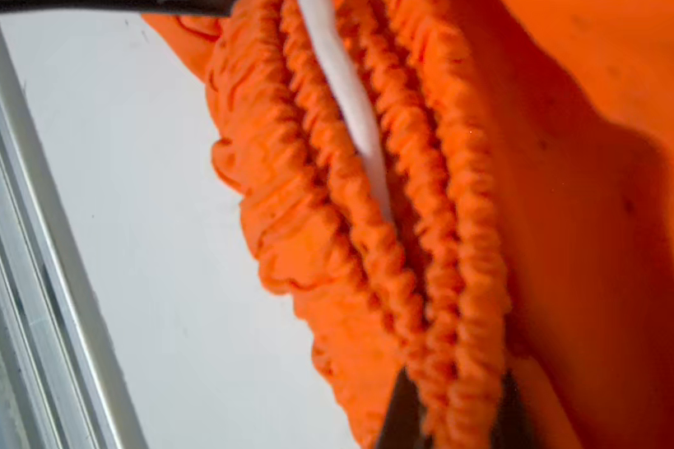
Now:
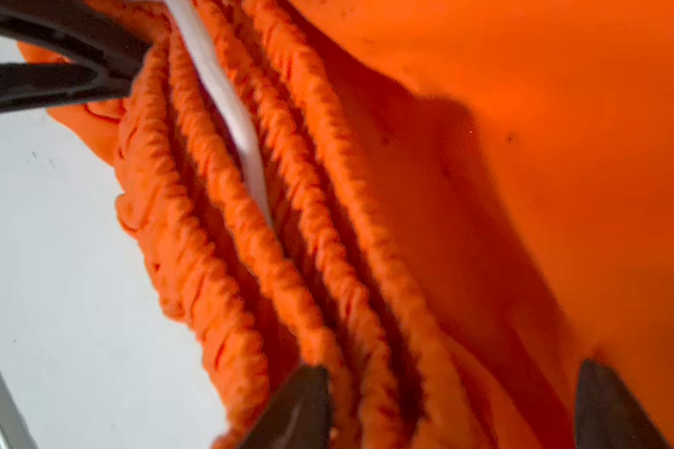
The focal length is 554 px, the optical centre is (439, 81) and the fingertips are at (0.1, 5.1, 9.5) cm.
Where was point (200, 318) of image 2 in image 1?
[316, 321]
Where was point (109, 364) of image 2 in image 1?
[186, 270]
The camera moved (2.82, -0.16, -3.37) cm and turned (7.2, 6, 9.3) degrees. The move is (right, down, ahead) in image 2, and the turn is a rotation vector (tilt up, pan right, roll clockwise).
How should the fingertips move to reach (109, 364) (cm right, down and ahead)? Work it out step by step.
Match in image 1: (186, 270)
Lens distortion: small, but non-square pixels can throw off triangulation
Depth ≈ 18.7 cm
Right of the camera ≈ -11.2 cm
Down from the camera ≈ 8.9 cm
Offset = (right, down, depth) - fingertips = (-11.2, 8.9, 18.7) - (0.1, 5.1, 9.5) = (-11.3, 3.8, 9.2) cm
Would the fingertips close on that exact spot? no
